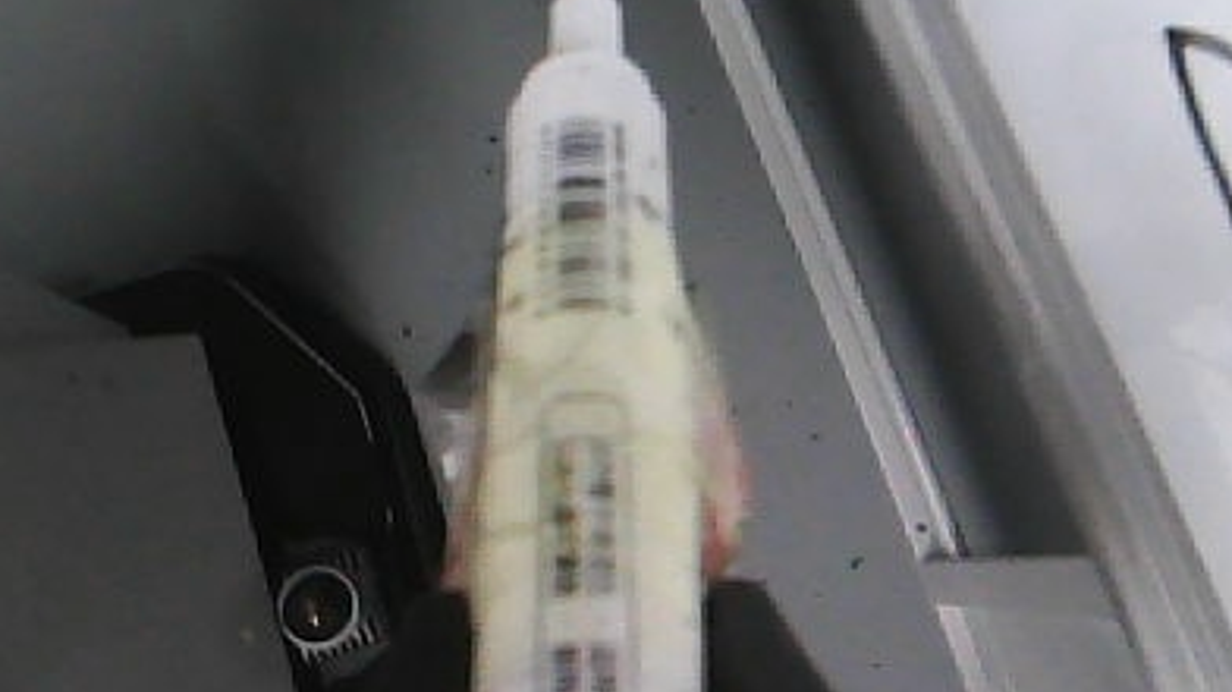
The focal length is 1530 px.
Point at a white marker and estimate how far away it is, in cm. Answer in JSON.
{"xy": [583, 290], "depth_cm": 11.7}
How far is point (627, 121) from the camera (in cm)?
13.3
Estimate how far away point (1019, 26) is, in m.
0.281
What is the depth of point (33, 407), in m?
0.765
